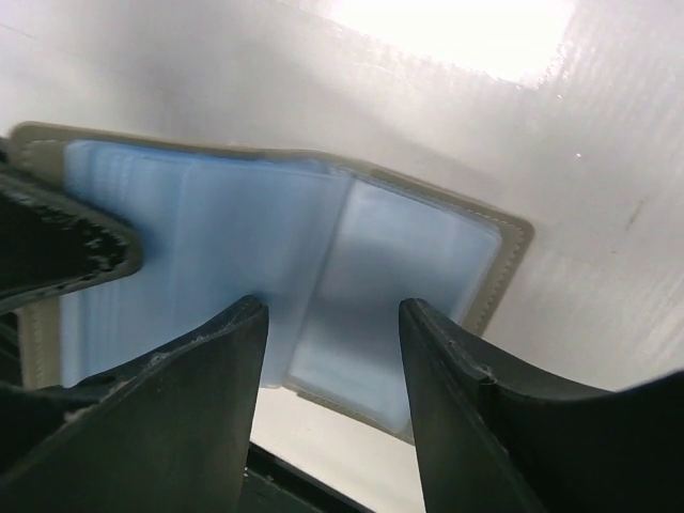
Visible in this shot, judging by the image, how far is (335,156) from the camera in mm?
170

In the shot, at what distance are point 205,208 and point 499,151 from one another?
105 millimetres

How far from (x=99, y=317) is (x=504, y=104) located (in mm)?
147

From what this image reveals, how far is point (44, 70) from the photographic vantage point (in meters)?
0.197

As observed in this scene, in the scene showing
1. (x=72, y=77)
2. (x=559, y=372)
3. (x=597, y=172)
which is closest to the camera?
(x=597, y=172)

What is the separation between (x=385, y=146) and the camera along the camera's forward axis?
0.163 meters

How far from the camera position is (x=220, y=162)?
0.107 m

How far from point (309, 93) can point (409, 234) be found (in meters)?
0.072

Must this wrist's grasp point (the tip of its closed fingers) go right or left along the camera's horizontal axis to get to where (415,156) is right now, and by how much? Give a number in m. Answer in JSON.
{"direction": "right", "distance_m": 0.027}

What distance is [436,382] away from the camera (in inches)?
3.78

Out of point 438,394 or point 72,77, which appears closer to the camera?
point 438,394

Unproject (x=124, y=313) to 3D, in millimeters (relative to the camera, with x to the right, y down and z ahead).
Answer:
(-64, 15, 114)

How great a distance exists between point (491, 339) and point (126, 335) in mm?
137

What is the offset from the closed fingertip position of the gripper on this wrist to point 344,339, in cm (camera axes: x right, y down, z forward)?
(0.0, 1.2, 1.1)

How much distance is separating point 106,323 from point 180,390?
6.3 centimetres

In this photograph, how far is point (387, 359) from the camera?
0.163 meters

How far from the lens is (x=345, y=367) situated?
6.55 inches

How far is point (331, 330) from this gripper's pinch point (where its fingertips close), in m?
0.014

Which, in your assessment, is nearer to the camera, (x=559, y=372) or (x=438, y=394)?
(x=438, y=394)

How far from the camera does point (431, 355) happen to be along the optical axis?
101 millimetres

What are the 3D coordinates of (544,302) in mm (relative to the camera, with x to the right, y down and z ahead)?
(76, 17, 164)

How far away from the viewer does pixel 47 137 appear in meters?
0.089

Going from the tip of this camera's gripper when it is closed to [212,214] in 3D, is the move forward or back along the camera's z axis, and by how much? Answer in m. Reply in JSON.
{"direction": "back", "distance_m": 0.037}

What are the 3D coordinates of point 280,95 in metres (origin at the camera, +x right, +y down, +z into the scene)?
(-0.029, -0.068, 0.168)

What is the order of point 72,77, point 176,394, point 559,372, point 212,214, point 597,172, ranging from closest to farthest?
point 176,394
point 212,214
point 597,172
point 559,372
point 72,77

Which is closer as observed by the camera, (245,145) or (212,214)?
(212,214)

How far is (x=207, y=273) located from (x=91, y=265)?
0.031 m
